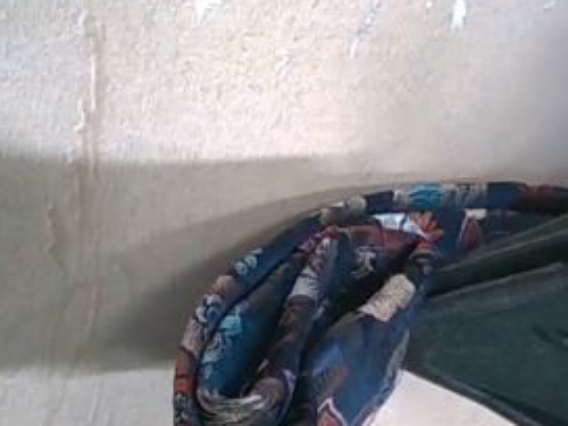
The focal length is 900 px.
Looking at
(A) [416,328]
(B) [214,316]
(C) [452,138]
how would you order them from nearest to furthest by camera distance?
(B) [214,316]
(A) [416,328]
(C) [452,138]

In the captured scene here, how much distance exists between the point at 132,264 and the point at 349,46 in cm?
6.5

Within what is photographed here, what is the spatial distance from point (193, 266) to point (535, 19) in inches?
4.45

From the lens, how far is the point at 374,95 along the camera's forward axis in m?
0.20

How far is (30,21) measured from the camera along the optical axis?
14.5 centimetres

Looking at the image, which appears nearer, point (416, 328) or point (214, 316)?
point (214, 316)

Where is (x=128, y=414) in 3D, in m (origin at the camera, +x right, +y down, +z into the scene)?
(-0.032, 0.041, 0.181)

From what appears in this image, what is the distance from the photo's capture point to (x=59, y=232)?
15.8cm

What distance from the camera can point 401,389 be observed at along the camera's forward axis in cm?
24.3

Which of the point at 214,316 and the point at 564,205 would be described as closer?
the point at 214,316

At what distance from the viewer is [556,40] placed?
24.0 cm

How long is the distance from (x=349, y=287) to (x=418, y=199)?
0.04 metres

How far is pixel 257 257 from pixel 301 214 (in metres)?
0.03

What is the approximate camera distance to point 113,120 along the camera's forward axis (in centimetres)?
15.9

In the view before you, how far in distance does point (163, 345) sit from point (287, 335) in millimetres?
48

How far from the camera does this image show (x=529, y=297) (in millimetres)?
183

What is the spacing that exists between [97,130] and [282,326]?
1.86 inches

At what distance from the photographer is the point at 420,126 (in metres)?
0.21

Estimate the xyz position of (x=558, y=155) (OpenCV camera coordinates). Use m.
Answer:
(0.079, -0.016, 0.259)

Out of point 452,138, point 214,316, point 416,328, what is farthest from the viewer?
point 452,138

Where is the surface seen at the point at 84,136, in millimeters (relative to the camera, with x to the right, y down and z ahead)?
(-34, -13, 157)

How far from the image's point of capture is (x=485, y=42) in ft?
0.73
